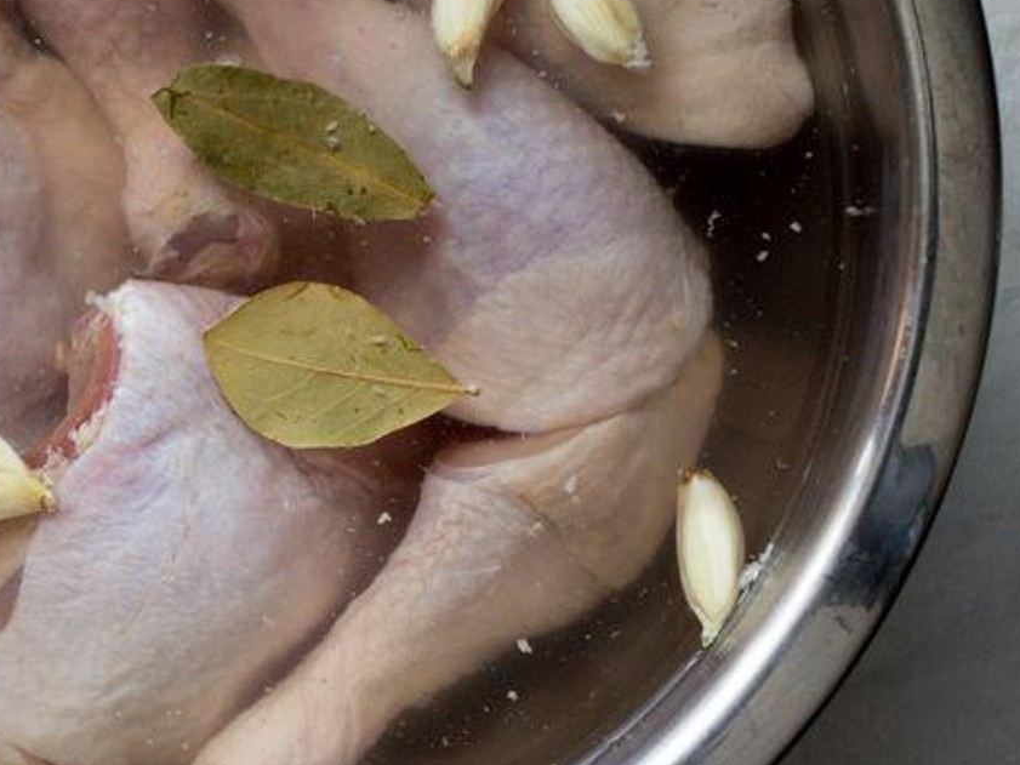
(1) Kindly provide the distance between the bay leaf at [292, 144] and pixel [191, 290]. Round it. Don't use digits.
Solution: three centimetres
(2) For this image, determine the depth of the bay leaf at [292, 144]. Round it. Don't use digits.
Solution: fifty-eight centimetres
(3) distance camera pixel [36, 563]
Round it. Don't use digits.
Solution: fifty-eight centimetres
